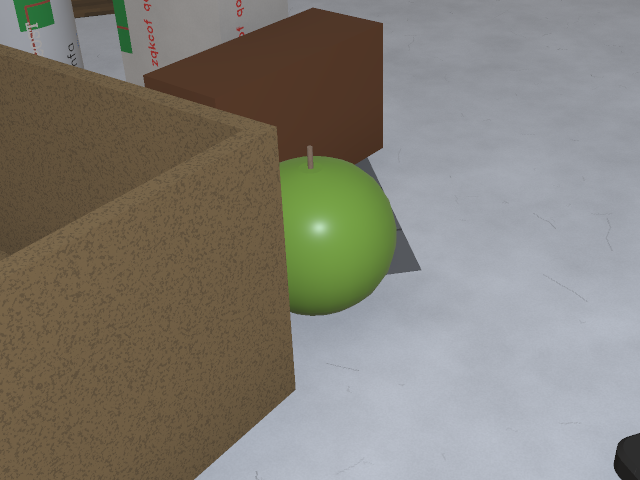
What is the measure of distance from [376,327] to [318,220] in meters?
0.064

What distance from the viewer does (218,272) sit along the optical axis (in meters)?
0.296

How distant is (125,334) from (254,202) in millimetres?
65

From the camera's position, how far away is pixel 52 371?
0.816 ft

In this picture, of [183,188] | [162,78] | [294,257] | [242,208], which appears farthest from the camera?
[162,78]

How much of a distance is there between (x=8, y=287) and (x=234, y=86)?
0.227 m

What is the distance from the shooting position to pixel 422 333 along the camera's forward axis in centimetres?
39.0

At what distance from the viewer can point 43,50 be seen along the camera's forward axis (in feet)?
1.831

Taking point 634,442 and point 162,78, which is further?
point 162,78

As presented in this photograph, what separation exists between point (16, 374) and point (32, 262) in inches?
1.28

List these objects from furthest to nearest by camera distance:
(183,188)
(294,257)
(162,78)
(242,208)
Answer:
(162,78) > (294,257) > (242,208) > (183,188)

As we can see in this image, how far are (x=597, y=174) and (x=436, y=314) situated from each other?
170 millimetres

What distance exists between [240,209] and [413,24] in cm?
49.9

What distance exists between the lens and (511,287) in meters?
0.417

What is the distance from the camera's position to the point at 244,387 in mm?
330

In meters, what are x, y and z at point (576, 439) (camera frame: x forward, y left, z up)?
(0.332, -0.098, -0.076)

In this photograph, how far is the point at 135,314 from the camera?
269 mm

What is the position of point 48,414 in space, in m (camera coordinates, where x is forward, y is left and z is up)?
(0.253, 0.079, -0.051)

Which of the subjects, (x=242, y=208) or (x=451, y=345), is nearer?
(x=242, y=208)

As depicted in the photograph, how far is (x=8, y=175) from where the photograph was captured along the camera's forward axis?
416 mm

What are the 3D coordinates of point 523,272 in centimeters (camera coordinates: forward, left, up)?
(42.8, -10.0, -1.6)

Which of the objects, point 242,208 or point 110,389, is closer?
point 110,389

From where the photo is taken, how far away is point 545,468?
0.320 m
